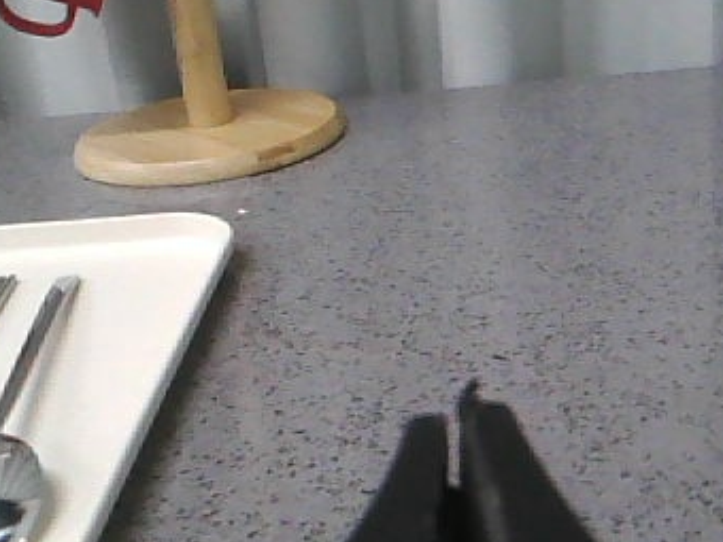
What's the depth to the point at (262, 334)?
About 382 millimetres from the camera.

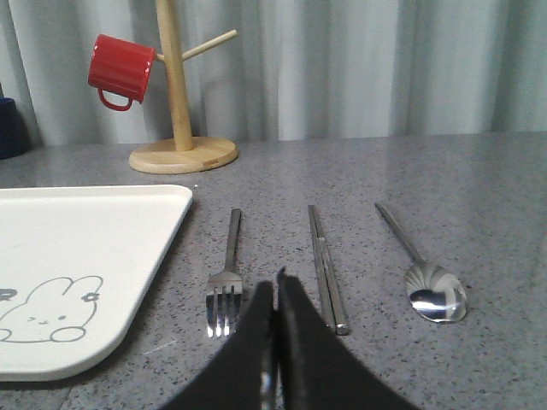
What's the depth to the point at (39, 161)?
About 605 millimetres from the camera.

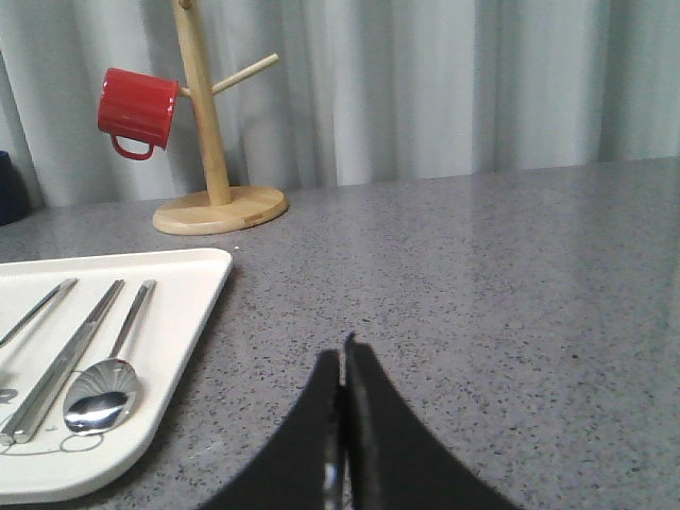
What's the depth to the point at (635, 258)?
About 400 millimetres from the camera.

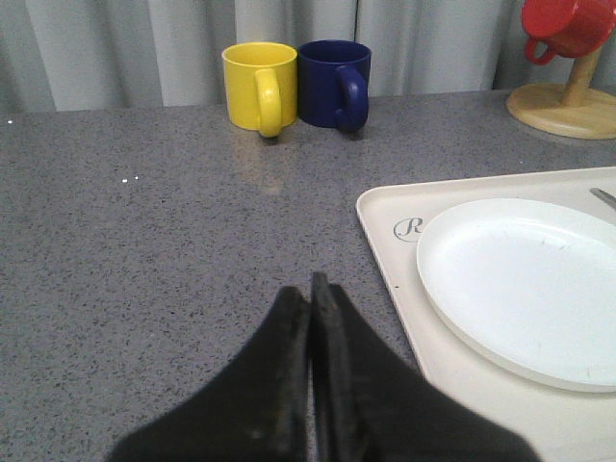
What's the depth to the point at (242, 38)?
About 598 millimetres from the camera.

